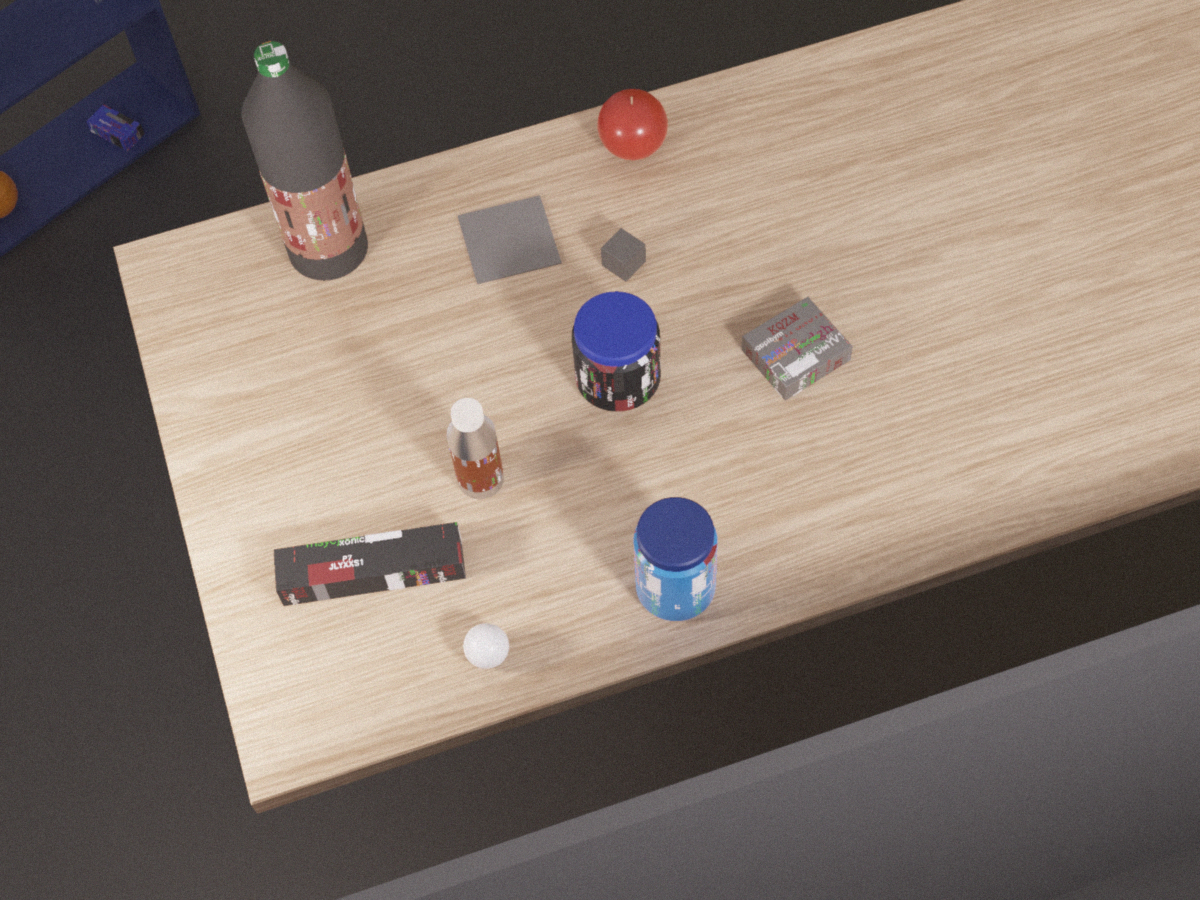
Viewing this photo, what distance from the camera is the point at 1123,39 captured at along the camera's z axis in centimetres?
201.4

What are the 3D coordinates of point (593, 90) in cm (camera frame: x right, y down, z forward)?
(-1.1, -60.5, 294.8)

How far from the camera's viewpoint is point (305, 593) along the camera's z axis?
1.692 meters

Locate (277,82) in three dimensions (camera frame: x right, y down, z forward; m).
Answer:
(-0.305, -0.348, 1.658)

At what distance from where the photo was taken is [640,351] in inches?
67.62

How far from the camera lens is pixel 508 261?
1.895 meters

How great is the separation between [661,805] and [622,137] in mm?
805

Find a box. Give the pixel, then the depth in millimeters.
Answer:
[796, 348], 1797 millimeters

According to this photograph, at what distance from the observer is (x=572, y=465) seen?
177.3cm

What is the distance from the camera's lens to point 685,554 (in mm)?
1583

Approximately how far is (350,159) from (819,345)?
4.349 feet

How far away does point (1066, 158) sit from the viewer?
1.935 meters

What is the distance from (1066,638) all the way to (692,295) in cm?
90.1

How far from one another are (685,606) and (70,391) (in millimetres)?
1400

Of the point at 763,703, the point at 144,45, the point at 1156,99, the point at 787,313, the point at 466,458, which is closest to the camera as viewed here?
the point at 466,458

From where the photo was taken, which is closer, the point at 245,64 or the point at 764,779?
the point at 764,779

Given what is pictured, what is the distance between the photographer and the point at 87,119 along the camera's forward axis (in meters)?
2.950

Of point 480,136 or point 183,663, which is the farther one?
point 480,136
